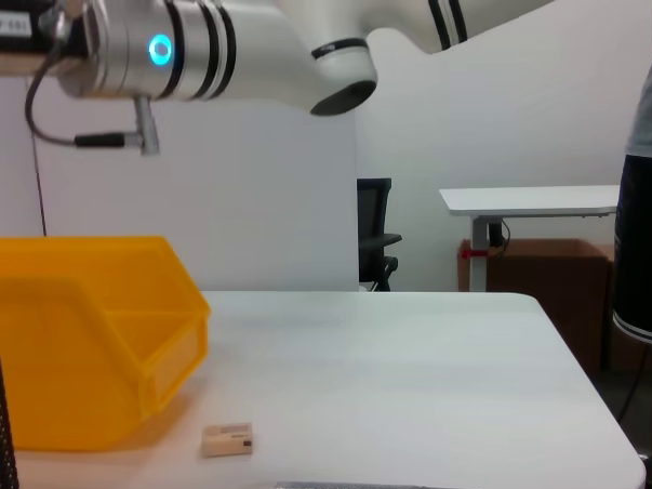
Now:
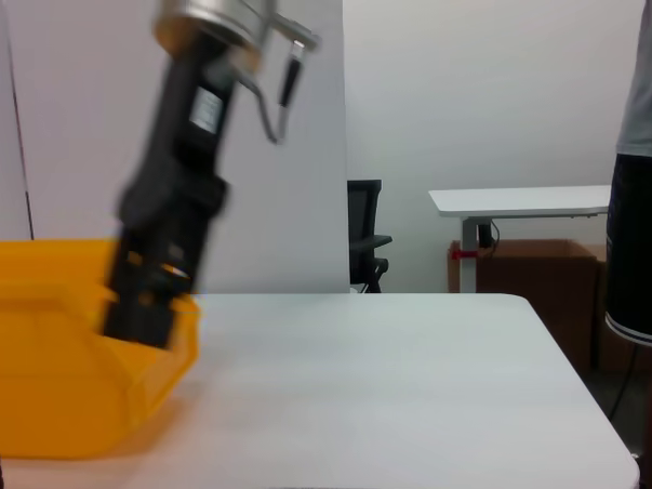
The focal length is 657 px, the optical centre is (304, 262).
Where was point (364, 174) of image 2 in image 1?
[374, 173]
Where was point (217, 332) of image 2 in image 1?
[226, 329]
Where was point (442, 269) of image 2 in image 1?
[452, 268]
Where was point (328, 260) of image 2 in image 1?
[337, 258]
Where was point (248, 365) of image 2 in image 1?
[256, 361]
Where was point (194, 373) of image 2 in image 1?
[203, 369]
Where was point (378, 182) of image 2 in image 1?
[388, 180]
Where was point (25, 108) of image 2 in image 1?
[38, 105]
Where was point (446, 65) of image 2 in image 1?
[457, 63]
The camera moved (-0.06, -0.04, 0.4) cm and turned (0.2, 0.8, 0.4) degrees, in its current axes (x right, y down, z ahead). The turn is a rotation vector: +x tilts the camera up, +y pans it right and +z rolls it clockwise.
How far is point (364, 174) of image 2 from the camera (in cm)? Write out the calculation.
Match in image 1: (374, 173)
Lens distortion: small
Without the rotation = (374, 173) rotated by (-0.2, -0.8, -0.4) degrees = (364, 175)
Shift in y = 175 - 174 = 1 px, too small to triangulate
Estimated depth ≈ 275.4 cm
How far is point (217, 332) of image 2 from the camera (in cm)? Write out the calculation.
Match in image 1: (226, 329)
Lens distortion: small
Without the rotation = (226, 329) rotated by (-0.2, -0.8, -0.4) degrees = (217, 332)
Shift in x = 217 - 217 = 0 px, too small to triangulate
Estimated depth ≈ 67.1 cm
